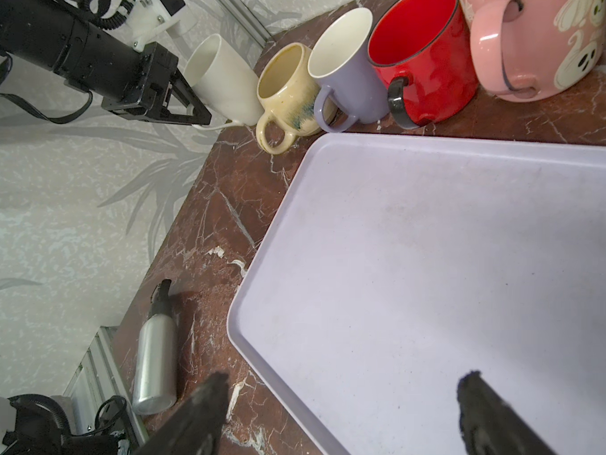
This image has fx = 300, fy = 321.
Work out how far the spot at pixel (121, 68) is from the camera's viewpoint. It's roughly 12.8 in from the lens.
depth from camera for the white mug located at (223, 79) The camera is 15.7 in from the white mug located at (223, 79).
How far is the spot at pixel (154, 386) beyond the spot at pixel (375, 94) as seen from the camera? That's about 3.1 in.
So how far away from us is the spot at pixel (260, 298) in this picture? 14.9 in from the camera.
In terms of depth, which comes first from the camera: the spot at pixel (538, 246) or the spot at pixel (599, 262)? The spot at pixel (599, 262), by the look of it.
what is distance of the spot at pixel (103, 183) to the camera It's roughly 25.8 in from the lens.
How far apart, point to point, are the spot at pixel (121, 68) and the spot at pixel (260, 298)? About 10.7 in, straight-line.
What is the direct line distance between the white mug located at (223, 79) and the spot at pixel (103, 183)? ~15.8 in
